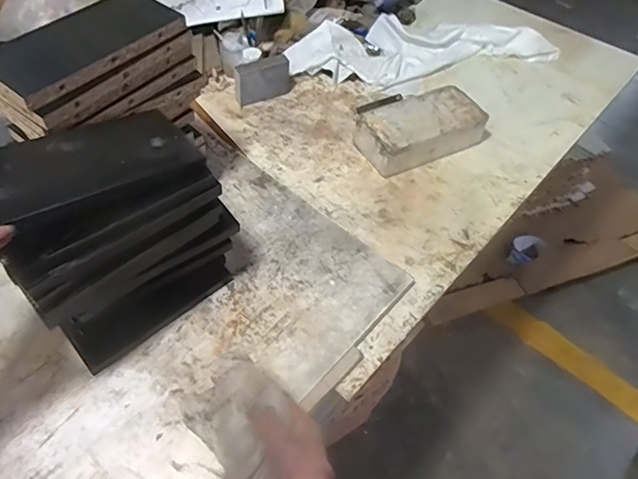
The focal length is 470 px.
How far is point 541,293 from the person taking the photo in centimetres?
178.9

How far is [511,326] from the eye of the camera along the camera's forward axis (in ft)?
5.352

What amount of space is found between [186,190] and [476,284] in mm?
1433

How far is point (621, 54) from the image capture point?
1.106m

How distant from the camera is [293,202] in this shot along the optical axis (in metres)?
0.726

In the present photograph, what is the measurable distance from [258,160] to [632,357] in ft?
4.817

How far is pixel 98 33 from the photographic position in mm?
542

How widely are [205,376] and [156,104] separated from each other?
324mm

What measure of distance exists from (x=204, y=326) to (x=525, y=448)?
1.243 metres

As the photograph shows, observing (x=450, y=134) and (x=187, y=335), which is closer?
(x=187, y=335)

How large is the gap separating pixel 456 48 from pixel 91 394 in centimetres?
96.5

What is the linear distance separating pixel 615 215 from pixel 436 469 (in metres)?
1.190

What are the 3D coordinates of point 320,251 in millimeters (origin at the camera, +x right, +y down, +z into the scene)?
(0, 18, 670)

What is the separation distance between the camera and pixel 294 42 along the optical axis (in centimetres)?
96.8

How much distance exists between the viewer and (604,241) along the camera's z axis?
5.920 feet

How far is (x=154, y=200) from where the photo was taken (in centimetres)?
43.6

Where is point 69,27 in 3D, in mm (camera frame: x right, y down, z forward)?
(-283, -240, 515)

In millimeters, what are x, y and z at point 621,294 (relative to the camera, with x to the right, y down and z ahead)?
(1084, 200, 1773)

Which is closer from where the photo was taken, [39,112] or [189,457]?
[39,112]

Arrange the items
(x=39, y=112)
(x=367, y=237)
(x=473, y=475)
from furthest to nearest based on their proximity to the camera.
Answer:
(x=473, y=475) > (x=367, y=237) > (x=39, y=112)

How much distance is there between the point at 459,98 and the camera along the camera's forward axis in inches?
33.03

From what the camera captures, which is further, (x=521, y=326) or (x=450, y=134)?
(x=521, y=326)

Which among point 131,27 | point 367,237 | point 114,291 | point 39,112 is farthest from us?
point 367,237
